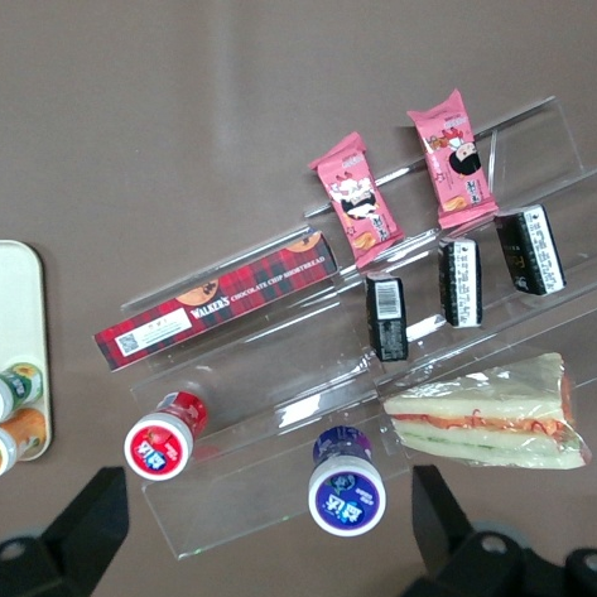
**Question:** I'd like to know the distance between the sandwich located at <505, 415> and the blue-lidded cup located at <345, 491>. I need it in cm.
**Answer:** About 12.3 centimeters apart.

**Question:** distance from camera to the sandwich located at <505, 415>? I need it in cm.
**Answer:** Roughly 33.4 centimeters.

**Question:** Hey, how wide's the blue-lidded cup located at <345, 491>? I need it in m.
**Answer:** I'd put it at 0.049 meters.

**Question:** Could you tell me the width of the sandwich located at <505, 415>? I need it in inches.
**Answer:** Just about 2.8 inches.

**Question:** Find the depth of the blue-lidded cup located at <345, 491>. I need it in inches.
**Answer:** I'd say 13.5 inches.

